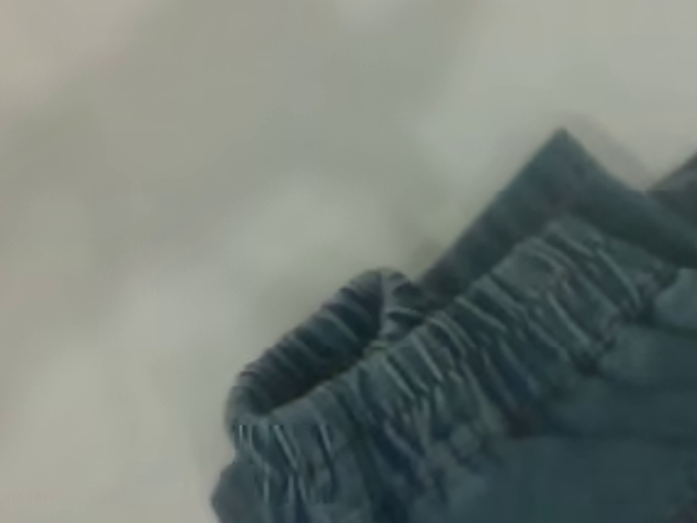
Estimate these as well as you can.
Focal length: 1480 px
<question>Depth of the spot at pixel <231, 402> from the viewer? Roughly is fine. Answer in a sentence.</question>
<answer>The camera depth at the spot at pixel <231, 402> is 482 mm.</answer>
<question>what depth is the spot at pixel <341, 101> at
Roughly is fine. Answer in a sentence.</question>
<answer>Along the camera's viewing axis, the spot at pixel <341, 101> is 512 mm out.</answer>
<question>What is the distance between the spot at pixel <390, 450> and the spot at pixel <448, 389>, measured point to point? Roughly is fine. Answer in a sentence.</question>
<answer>The distance separating the spot at pixel <390, 450> and the spot at pixel <448, 389> is roughly 27 mm.</answer>
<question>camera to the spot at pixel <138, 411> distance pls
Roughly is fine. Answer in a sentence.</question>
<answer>The z-distance from the camera to the spot at pixel <138, 411> is 493 mm.</answer>
